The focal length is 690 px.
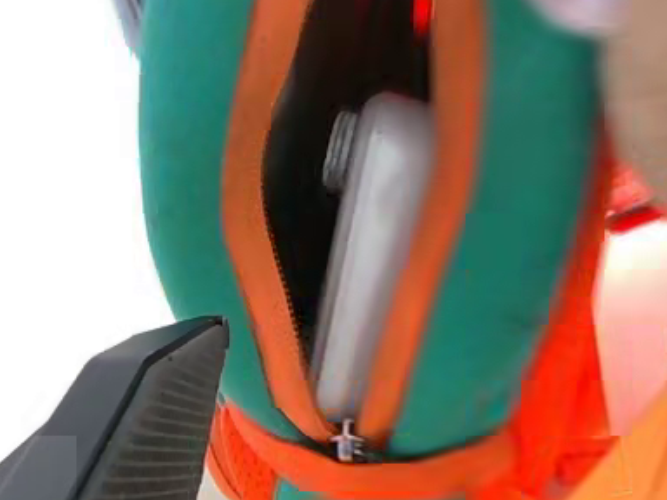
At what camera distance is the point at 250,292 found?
0.124 metres

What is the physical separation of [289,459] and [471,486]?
4.0cm

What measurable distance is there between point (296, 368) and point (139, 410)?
6.4 cm

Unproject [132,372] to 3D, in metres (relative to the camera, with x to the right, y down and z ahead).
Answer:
(-0.021, 0.013, 0.076)

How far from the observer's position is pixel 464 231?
0.110 meters

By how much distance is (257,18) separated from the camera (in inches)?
3.94

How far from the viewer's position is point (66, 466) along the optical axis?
0.209 ft

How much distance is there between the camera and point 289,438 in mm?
143

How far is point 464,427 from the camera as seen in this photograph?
13.3 centimetres

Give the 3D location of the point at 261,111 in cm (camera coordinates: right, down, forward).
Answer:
(-1.1, -2.1, 10.7)

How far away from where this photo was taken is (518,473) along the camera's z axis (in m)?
0.147

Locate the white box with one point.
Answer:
[374, 235]

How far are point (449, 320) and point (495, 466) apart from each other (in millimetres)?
41

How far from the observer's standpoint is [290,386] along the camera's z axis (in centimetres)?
13.5

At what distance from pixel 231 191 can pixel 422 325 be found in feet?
0.129
